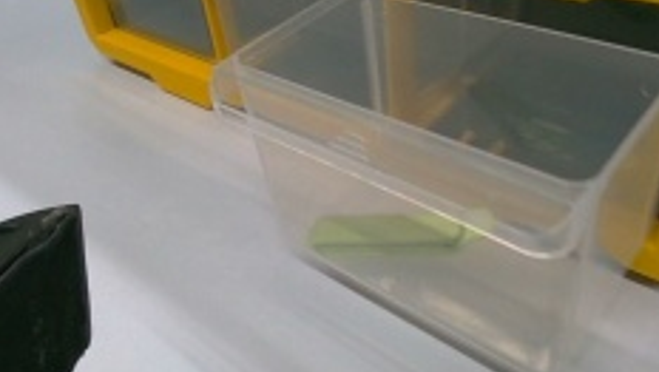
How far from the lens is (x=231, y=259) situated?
0.27 metres

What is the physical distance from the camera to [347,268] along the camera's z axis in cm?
21.9

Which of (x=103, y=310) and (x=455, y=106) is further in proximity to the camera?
(x=103, y=310)

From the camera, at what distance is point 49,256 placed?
8.1cm

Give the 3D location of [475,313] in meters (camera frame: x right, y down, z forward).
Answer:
(0.043, 0.038, 0.183)

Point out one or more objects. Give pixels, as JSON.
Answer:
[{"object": "pulled-out clear drawer", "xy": [464, 171]}]

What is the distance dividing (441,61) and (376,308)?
9.7 centimetres

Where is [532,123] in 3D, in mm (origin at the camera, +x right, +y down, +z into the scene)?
(71, -22, 215)

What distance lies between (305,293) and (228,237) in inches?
2.05

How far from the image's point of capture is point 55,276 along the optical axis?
82 millimetres

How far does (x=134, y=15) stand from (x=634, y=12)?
0.31 meters

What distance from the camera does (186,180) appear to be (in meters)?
0.32

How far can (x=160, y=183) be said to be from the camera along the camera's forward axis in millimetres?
320

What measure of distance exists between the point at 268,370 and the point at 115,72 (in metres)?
0.28

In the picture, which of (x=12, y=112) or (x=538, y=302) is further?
(x=12, y=112)

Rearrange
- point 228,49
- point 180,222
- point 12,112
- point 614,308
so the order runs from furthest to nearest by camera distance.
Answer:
1. point 12,112
2. point 228,49
3. point 180,222
4. point 614,308

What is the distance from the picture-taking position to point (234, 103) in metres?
0.19

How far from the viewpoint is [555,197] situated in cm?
13.0
